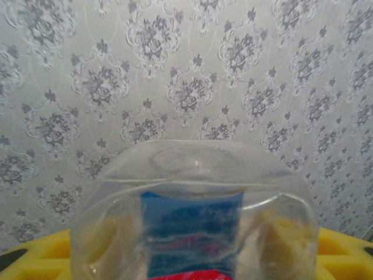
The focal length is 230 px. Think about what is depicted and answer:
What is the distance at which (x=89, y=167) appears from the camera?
1.103 ft

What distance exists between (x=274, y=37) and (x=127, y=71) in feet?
0.653

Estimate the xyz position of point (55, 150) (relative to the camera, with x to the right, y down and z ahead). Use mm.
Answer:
(-182, 13, 309)

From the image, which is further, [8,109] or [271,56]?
[271,56]

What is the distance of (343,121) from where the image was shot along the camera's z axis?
42.0cm

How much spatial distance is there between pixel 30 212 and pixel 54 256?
1.183 feet

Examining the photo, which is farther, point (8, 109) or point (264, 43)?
point (264, 43)

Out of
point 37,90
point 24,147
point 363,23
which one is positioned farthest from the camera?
point 363,23

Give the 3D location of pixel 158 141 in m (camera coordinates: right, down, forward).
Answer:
(-0.046, 0.002, 0.344)

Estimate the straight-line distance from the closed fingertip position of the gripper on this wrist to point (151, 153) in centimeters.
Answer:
24.9

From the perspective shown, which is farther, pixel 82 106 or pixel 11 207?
pixel 11 207

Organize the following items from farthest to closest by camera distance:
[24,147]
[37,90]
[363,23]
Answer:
[363,23] → [24,147] → [37,90]

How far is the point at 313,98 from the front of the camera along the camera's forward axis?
0.374 m

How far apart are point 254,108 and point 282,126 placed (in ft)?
0.235

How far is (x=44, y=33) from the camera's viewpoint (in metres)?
0.239

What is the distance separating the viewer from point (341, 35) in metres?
0.329

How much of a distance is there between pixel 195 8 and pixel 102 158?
23.4 cm

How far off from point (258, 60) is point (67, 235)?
31.2 cm

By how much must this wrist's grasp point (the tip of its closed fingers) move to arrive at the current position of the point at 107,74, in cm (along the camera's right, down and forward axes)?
(-10.0, -11.6, 18.3)

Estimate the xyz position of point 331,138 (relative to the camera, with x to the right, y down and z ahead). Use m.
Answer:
(0.274, -0.005, 0.435)

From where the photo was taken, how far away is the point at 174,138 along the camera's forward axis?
13.68 inches

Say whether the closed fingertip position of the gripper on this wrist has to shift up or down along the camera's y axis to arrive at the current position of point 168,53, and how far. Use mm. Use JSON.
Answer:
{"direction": "up", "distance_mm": 142}

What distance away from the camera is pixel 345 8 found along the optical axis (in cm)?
31.0

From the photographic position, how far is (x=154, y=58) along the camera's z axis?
0.281 metres

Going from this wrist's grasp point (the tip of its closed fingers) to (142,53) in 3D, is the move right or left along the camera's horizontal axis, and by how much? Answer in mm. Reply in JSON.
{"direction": "left", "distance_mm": 58}

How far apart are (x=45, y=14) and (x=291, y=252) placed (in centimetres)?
29.1

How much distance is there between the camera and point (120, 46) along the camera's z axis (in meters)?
0.264
